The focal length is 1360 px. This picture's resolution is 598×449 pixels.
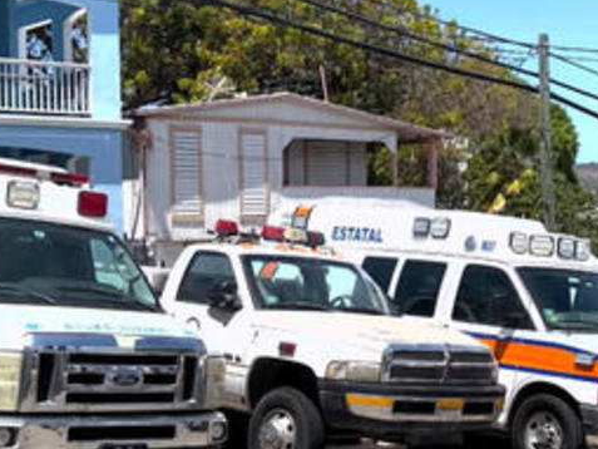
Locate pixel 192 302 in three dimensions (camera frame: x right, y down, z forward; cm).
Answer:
(-95, 71, 1246)

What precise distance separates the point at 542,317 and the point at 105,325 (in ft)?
15.5

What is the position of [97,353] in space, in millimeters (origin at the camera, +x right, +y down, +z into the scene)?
(-1297, 832, 8972)

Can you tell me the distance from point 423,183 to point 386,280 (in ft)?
65.4

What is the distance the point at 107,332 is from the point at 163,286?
3828 mm

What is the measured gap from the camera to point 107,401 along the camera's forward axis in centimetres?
905

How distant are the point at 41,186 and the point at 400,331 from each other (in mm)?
3127

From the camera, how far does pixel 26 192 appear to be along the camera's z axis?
10.3 m

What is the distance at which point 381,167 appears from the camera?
33.3 meters

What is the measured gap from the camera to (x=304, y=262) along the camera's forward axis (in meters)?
12.3

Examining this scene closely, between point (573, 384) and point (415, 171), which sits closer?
point (573, 384)

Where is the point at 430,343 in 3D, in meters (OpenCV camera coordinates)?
(1.06, 0.96, 10.97)

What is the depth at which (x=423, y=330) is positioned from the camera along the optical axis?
11.5m

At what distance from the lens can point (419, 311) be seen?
1335 cm

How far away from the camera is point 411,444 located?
10.9m

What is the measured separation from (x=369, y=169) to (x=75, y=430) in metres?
25.3

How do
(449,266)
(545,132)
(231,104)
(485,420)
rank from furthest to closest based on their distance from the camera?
1. (231,104)
2. (545,132)
3. (449,266)
4. (485,420)

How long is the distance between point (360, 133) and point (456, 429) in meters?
19.7

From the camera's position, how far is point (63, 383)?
8824mm

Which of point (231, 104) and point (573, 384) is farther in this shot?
point (231, 104)

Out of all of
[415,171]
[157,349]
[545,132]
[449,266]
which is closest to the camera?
[157,349]

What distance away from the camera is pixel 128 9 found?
3532cm

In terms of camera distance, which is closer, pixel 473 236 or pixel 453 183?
pixel 473 236
